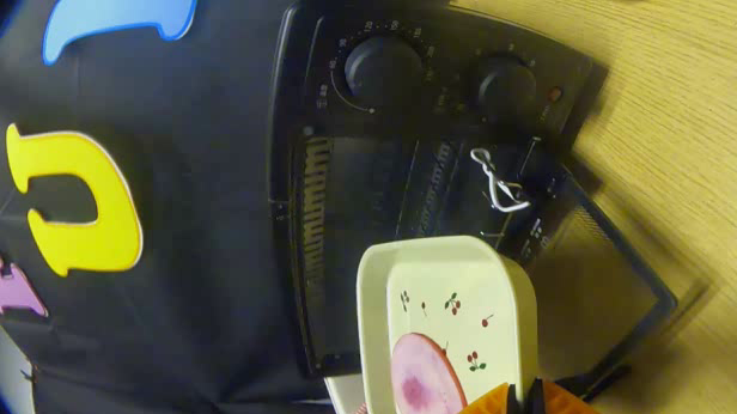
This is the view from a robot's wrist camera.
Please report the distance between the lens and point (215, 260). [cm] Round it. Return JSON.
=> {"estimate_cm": 67}
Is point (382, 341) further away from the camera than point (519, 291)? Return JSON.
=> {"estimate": true}
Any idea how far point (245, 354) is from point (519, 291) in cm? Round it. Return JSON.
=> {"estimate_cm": 80}
